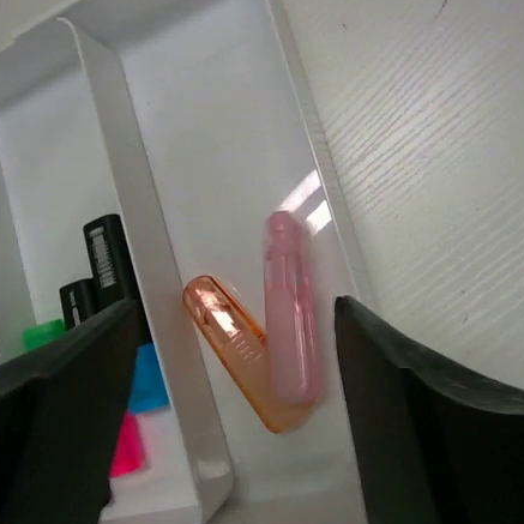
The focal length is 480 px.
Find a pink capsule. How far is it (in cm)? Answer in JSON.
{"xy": [289, 308], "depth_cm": 21.8}
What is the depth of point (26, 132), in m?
0.291
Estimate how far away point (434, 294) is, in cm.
21.1
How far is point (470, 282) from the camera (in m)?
0.207
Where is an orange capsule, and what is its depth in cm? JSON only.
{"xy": [233, 344], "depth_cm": 23.2}
